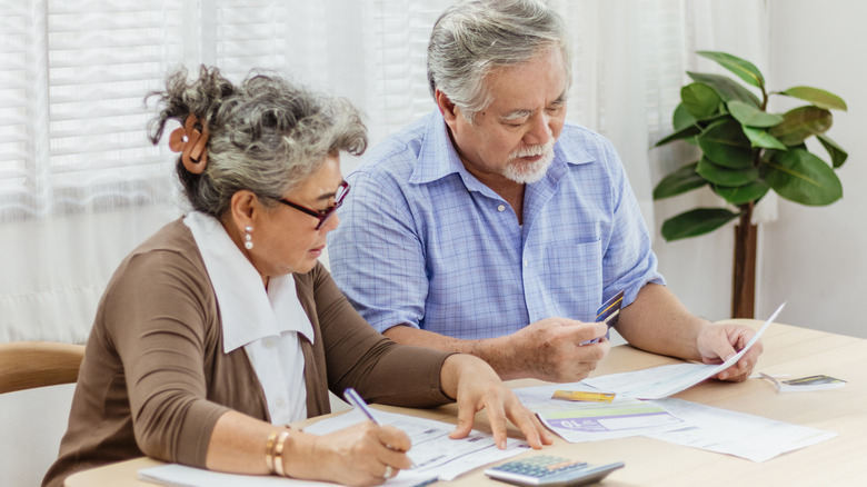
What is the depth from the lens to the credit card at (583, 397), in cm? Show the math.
Edge pixels: (553, 395), (614, 398)
Actual span parallel to the image plane ~ 7.0 cm
Span in the image = sqrt((614 - 553)**2 + (398 - 395)**2) = 61 px
Focal length ~ 1790 px
Distance from the camera = focal length * actual span / span in the image = 1790 * 7.0 / 61 = 205.4 cm
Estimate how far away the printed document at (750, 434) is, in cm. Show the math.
Edge pixels: (649, 401), (825, 440)
Actual span parallel to the image plane ~ 19.4 cm
Span in the image = sqrt((825 - 649)**2 + (440 - 401)**2) = 180 px
Distance from the camera = focal length * actual span / span in the image = 1790 * 19.4 / 180 = 192.9 cm
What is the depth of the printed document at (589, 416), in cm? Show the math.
Edge pixels: (514, 391), (683, 423)
Actual span parallel to the image plane ~ 18.8 cm
Span in the image = sqrt((683 - 514)**2 + (423 - 391)**2) = 172 px
Distance from the camera = focal length * actual span / span in the image = 1790 * 18.8 / 172 = 195.7 cm
